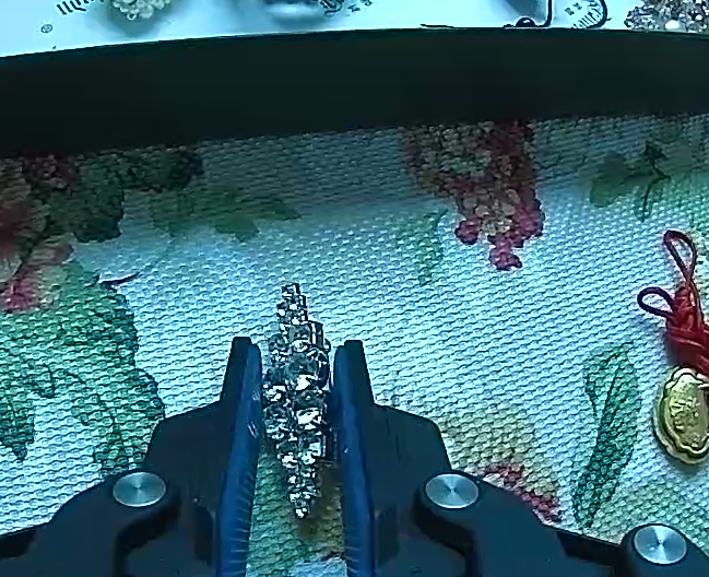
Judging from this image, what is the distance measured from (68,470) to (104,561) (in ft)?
0.184

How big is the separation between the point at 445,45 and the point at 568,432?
3.38 inches

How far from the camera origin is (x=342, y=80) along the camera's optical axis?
13.8cm

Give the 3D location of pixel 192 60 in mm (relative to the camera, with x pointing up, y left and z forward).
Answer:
(43, 31, 121)

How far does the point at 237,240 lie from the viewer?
0.471 ft

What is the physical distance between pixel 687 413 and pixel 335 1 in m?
0.140

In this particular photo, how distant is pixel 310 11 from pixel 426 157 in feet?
0.176

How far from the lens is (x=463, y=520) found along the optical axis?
0.079 metres

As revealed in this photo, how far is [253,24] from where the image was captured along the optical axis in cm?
16.7

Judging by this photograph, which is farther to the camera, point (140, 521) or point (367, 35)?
point (367, 35)

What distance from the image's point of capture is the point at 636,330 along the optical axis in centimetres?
15.1

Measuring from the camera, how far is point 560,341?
0.146 metres

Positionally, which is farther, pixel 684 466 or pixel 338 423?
pixel 684 466

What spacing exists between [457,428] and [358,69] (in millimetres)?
77

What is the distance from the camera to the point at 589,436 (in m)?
0.139

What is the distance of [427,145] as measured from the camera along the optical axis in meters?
0.162

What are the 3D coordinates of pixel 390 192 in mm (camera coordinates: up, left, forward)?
(22, -8, 154)

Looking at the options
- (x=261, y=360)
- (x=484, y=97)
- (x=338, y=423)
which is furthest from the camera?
(x=484, y=97)

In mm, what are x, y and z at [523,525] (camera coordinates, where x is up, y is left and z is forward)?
(-30, -21, 79)

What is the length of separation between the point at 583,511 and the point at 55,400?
110 mm

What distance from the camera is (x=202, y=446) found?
0.304 ft

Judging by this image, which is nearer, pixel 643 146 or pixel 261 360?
pixel 261 360

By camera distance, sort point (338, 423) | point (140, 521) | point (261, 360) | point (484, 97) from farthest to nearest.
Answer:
1. point (484, 97)
2. point (261, 360)
3. point (338, 423)
4. point (140, 521)
